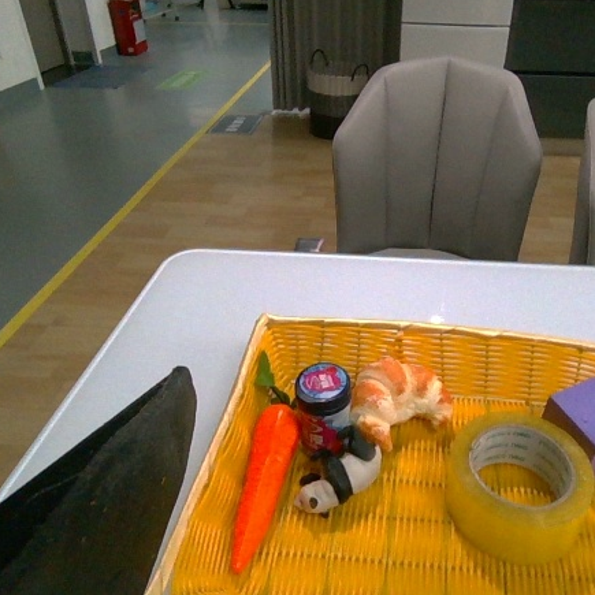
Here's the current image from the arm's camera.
Find how much the yellow basket seen at (391, 542) is above or below the end effector axis, per the wrist camera. Answer: 12.6 inches down
What forward advance puts the fingertips level with the yellow basket seen at (391, 542)? Answer: approximately 7.2 inches
Please say if the tape seen at (519, 534) is on the left or right of the tool. Answer: right
Does the hand have to go higher or lower in its camera image to point at the tape seen at (519, 534)? Answer: down
If the gripper moves 4 inches in the direction it points, is it still short of the tape seen at (519, 534), or not? Answer: yes
